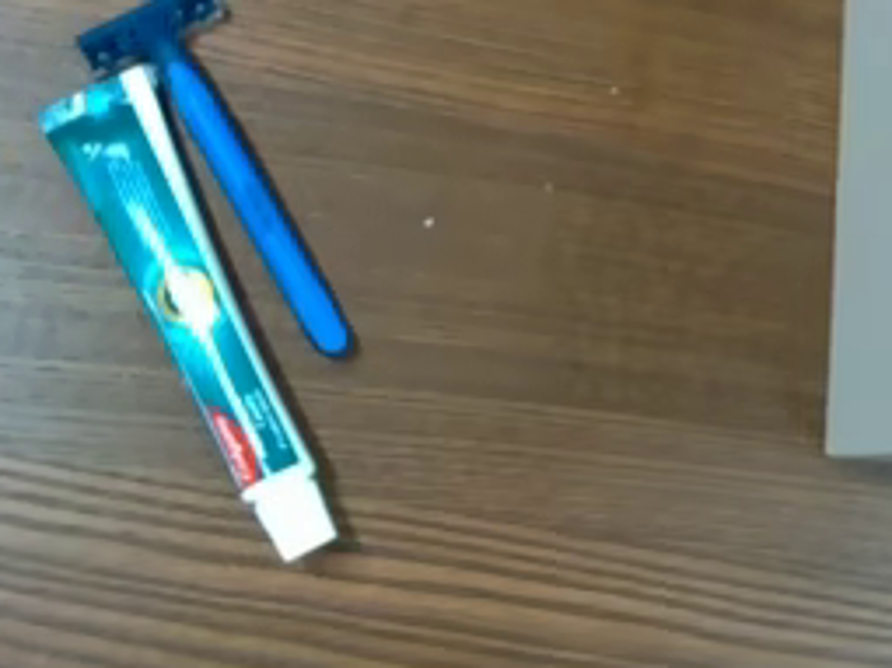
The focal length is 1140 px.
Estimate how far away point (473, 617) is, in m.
0.329
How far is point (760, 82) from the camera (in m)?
0.364
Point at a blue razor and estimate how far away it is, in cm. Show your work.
Location: (148, 33)
Endpoints: (141, 9), (339, 355)
Size in the image = √((339 − 141)² + (355 − 9)²) = 399 px
Physical size ≈ 11.3 cm
Depth = focal length × physical size ÷ size in the image = 1140 × 11.3 ÷ 399 = 32.3 cm
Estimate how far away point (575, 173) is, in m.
0.348
